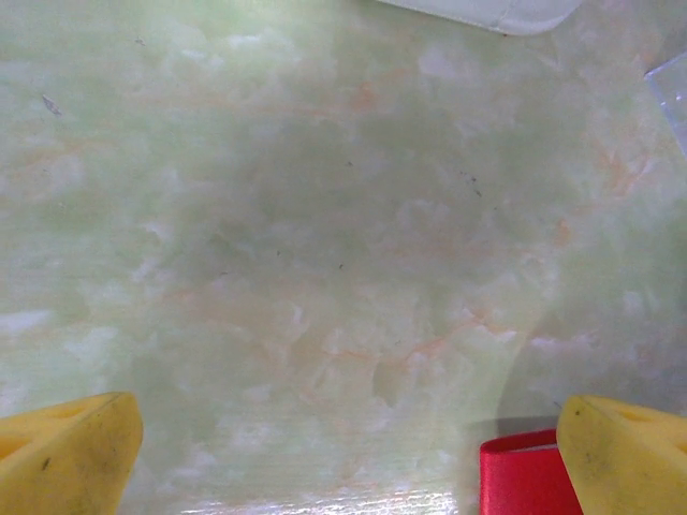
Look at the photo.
| the spot at [369, 96] or the spot at [649, 99] farther away | The spot at [649, 99]. |
| 3D distance between the spot at [669, 230] and the spot at [154, 31] | 0.28 m. |
| the spot at [154, 31] depth from viewpoint | 0.18 m. |
| estimated depth of the spot at [382, 320] | 0.19 m. |
| which farther the spot at [176, 328] vs the spot at [669, 230] | The spot at [669, 230]. |
| Distance (the spot at [373, 207], the spot at [176, 328]) | 0.10 m. |
| the spot at [373, 207] distance from lens | 0.20 m. |
| est. distance the spot at [649, 99] to the spot at [369, 96] | 0.17 m. |
